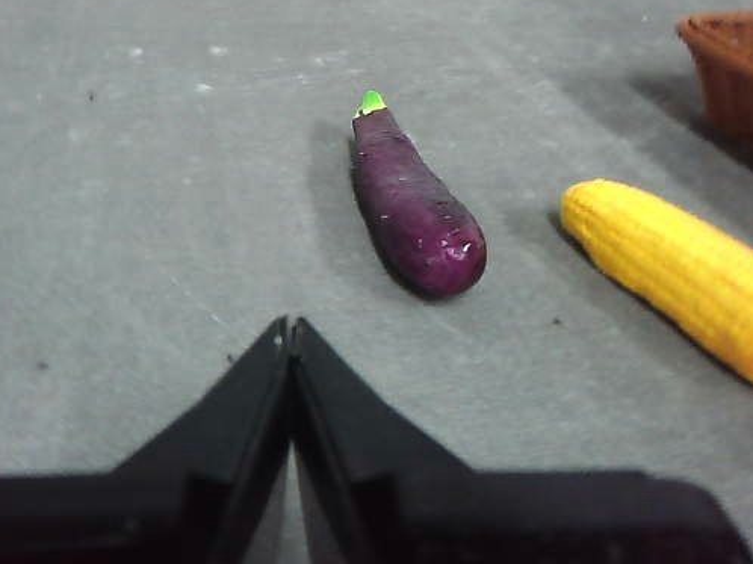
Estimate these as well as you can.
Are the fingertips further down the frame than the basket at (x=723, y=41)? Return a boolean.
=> true
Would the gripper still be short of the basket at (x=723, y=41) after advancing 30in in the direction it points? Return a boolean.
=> false
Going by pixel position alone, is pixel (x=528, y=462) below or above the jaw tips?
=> below
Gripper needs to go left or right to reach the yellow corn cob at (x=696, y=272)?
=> right
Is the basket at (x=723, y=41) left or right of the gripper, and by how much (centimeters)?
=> right by 27.6cm
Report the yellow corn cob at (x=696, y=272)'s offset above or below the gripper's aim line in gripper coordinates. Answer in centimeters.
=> down by 5.8cm
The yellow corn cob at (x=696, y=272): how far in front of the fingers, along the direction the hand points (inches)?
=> 5.8in
